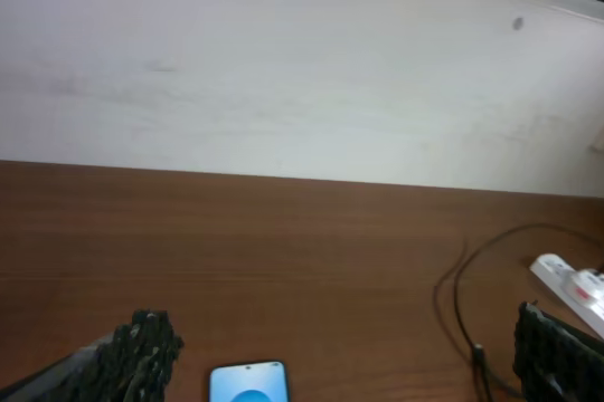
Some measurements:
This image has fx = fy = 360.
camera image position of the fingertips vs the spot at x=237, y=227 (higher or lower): lower
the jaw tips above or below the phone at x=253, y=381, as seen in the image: above
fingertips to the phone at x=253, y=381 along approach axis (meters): 0.176
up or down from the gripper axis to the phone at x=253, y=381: down
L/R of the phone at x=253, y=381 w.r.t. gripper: left
